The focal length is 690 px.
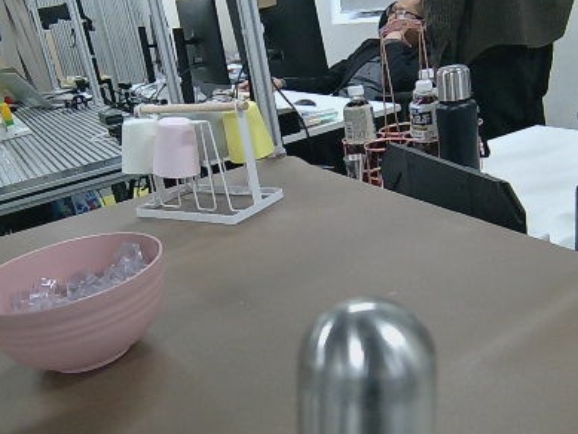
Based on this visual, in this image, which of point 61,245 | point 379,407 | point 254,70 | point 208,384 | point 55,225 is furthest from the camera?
point 254,70

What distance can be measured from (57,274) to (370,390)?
2.459ft

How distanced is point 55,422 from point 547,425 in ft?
1.37

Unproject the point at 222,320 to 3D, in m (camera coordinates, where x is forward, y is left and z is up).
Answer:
(0.751, 0.073, -0.113)

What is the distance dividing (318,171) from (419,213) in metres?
0.34

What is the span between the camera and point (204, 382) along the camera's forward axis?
632 mm

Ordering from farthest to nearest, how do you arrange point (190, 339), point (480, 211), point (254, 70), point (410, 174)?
point (254, 70) → point (410, 174) → point (480, 211) → point (190, 339)

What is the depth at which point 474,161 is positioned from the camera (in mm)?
1250

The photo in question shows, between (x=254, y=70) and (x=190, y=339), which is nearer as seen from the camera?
(x=190, y=339)

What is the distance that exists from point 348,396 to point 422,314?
1.989ft

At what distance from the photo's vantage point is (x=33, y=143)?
232.7cm

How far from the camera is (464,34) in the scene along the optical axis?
7.164ft

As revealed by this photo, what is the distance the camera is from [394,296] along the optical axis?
2.401 feet

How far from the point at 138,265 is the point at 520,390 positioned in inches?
16.38

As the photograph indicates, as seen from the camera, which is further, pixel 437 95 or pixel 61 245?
pixel 437 95

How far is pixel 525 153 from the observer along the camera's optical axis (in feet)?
4.97

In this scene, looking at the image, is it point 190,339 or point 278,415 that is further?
point 190,339

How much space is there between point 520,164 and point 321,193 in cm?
54.9

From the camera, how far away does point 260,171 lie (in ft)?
4.37

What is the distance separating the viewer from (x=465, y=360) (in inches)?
23.21

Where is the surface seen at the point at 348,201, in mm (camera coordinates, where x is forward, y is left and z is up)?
(1063, -92, 24)

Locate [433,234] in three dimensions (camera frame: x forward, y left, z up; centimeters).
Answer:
(87.6, -18.5, -2.2)

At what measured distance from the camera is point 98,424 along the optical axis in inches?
23.59
